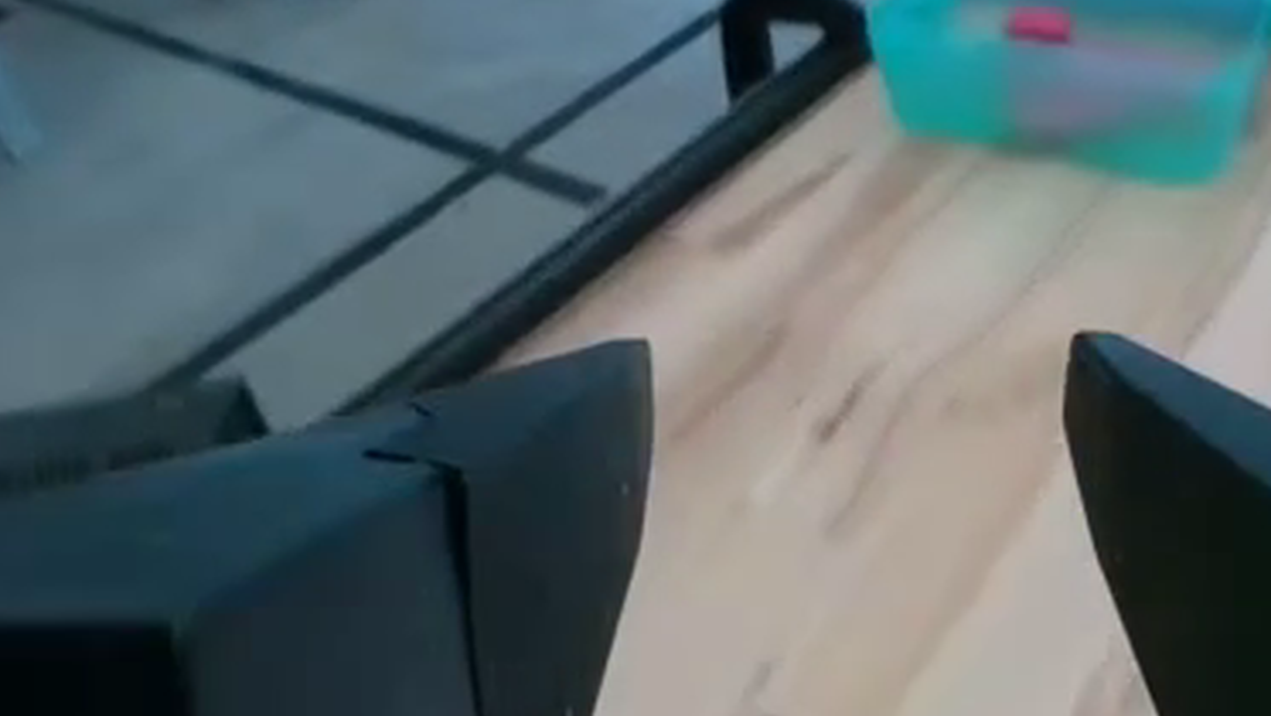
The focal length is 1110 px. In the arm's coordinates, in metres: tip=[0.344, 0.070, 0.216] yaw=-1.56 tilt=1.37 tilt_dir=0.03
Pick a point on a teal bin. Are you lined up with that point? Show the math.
Teal bin: pixel (1085, 83)
Where the gripper would land if lowered vertically: below the image
Error right in the image ≈ 0.129 m
Error up in the image ≈ 0.392 m
Image right, in the arm's axes = (cos(yaw), sin(yaw)) = (cos(-1.56), sin(-1.56)) = (0.011, -1.000)
Image up, in the arm's axes = (-sin(yaw), cos(yaw)) = (1.000, 0.011)
Move = error right * image right + error up * image up = 0.129 * (0.011, -1.000) + 0.392 * (1.000, 0.011) = (0.393, -0.125) m
Goal = tip + move = (0.344, 0.070) + (0.393, -0.125) = (0.737, -0.055) m
Distance to move = sqrt(0.393^2 + (-0.125)^2) = 0.412 m
Lined up (within 0.02 m)? 0.412 >= 0.02, so no
